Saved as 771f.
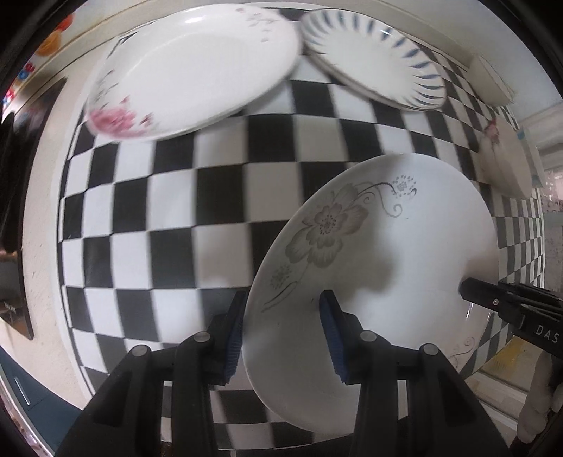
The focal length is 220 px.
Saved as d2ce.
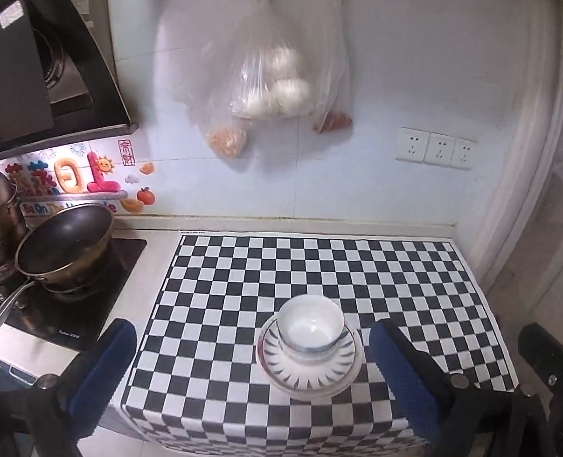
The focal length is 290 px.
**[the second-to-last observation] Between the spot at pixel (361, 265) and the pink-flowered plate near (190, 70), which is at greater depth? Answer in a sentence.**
As for the spot at pixel (361, 265) and the pink-flowered plate near (190, 70), the farther away is the pink-flowered plate near (190, 70).

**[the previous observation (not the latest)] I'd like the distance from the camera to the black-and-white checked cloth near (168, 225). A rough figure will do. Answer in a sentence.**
Along the camera's viewing axis, the black-and-white checked cloth near (168, 225) is 0.14 m out.

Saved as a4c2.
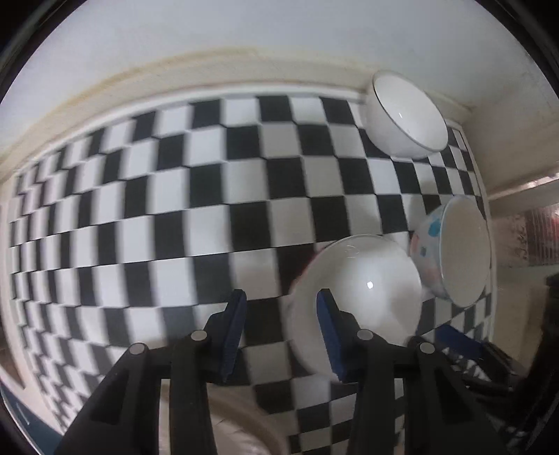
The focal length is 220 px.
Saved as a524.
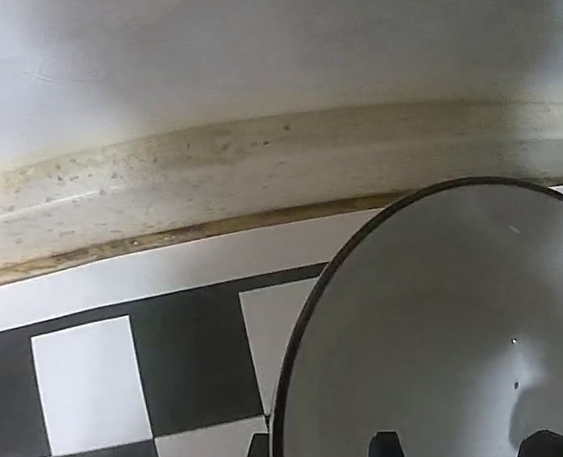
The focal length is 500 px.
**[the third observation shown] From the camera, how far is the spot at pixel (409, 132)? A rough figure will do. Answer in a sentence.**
The camera depth at the spot at pixel (409, 132) is 0.22 m.

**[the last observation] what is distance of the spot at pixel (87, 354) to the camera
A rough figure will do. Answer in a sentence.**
From where the picture was taken, the spot at pixel (87, 354) is about 0.16 m away.

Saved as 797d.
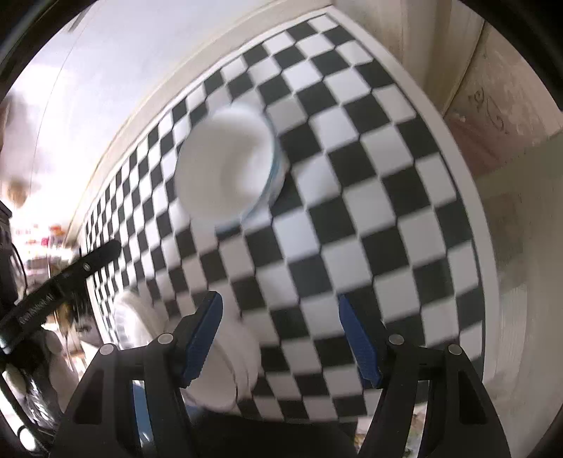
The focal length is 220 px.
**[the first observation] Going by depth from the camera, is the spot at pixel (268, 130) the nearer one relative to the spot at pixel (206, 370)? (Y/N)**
N

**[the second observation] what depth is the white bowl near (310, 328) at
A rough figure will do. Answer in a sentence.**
The white bowl near (310, 328) has a depth from the camera of 0.44 m.

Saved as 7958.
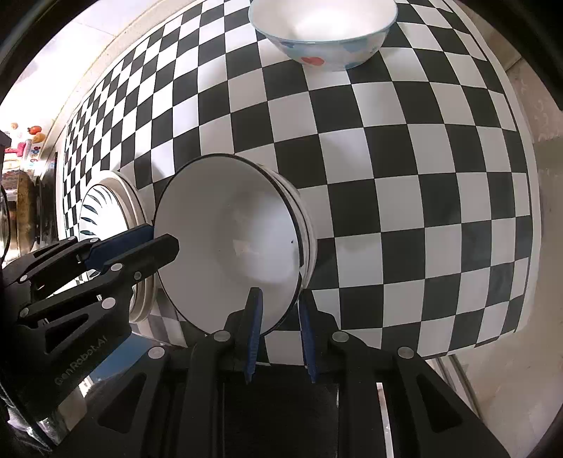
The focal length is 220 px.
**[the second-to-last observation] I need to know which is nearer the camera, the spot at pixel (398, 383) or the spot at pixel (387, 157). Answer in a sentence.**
In the depth comparison of the spot at pixel (398, 383) and the spot at pixel (387, 157), the closer one is the spot at pixel (398, 383).

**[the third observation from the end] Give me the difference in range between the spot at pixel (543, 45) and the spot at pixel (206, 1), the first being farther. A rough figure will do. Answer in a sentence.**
The spot at pixel (543, 45) is farther from the camera than the spot at pixel (206, 1) by 0.03 m.

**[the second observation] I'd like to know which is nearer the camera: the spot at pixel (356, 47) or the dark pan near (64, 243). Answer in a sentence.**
Comparing the spot at pixel (356, 47) with the dark pan near (64, 243), the nearer to the camera is the spot at pixel (356, 47).

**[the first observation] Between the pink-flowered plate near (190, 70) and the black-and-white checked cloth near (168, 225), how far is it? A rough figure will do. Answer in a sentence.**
Measured point to point, the black-and-white checked cloth near (168, 225) and the pink-flowered plate near (190, 70) are 0.15 m apart.

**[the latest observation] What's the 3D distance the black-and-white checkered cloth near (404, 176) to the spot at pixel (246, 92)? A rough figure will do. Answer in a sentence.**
The 3D distance between the black-and-white checkered cloth near (404, 176) and the spot at pixel (246, 92) comes to 0.15 m.

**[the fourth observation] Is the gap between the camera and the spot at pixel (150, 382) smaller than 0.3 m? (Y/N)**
Y

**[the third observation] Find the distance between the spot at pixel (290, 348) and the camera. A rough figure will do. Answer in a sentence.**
The camera depth at the spot at pixel (290, 348) is 0.17 m.

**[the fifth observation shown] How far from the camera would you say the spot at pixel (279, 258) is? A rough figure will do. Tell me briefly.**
The depth of the spot at pixel (279, 258) is 0.21 m.

